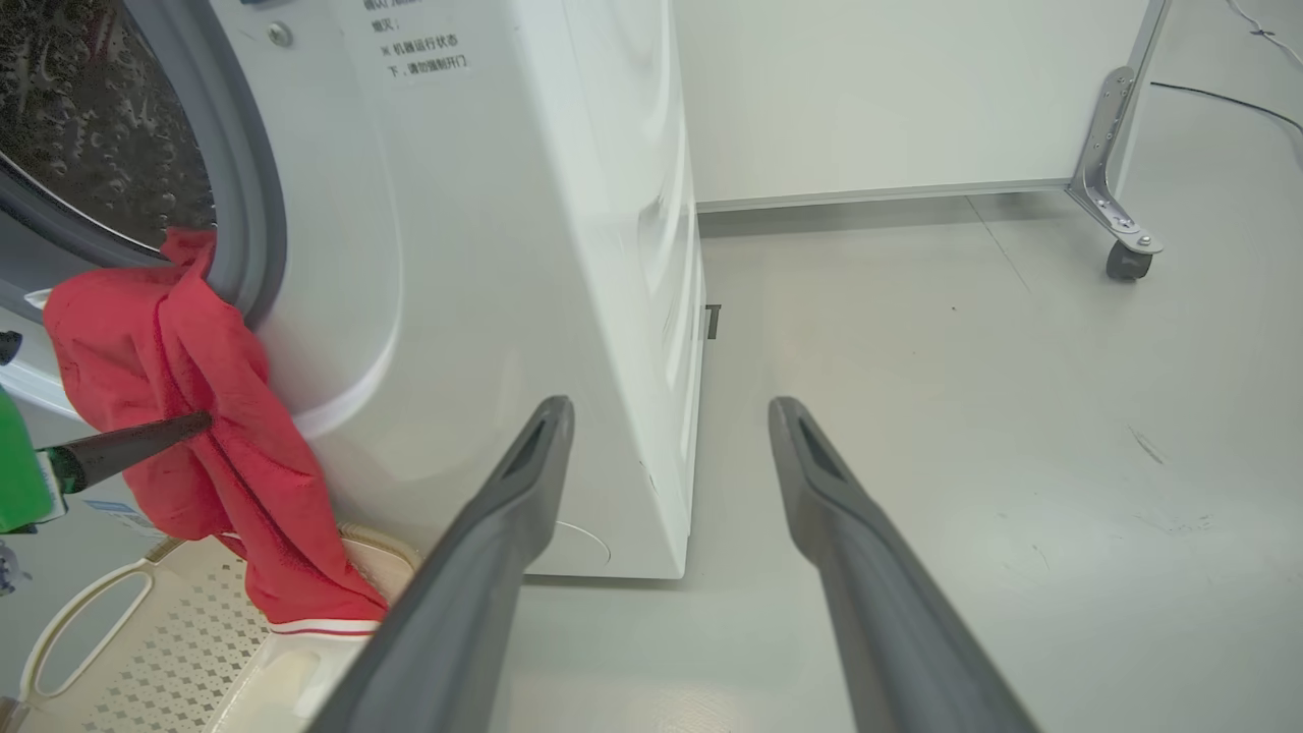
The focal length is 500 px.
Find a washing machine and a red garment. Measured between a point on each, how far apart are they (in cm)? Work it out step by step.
Washing machine: at (489, 255), depth ~ 19.1 cm
Red garment: at (152, 336), depth ~ 24.2 cm
Offset across the image ~ 18.7 cm
Depth offset = 24.2 - 19.1 = 5.1 cm
Distance = sqrt(offset across the image**2 + depth offset**2) = sqrt(18.7**2 + 5.1**2) = 19.4 cm
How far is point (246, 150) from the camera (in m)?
0.184
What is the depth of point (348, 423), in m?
0.271
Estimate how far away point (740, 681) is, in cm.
34.3
